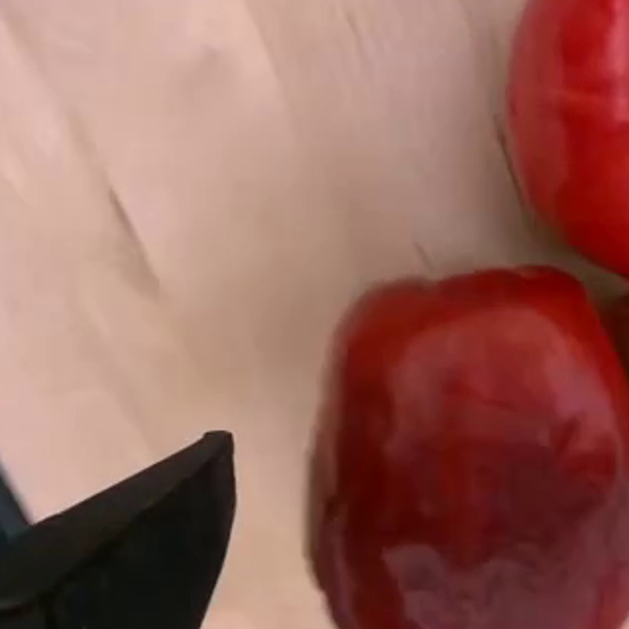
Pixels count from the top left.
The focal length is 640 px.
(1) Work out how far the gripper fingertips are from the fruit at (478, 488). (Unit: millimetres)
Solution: About 6 mm straight-line.
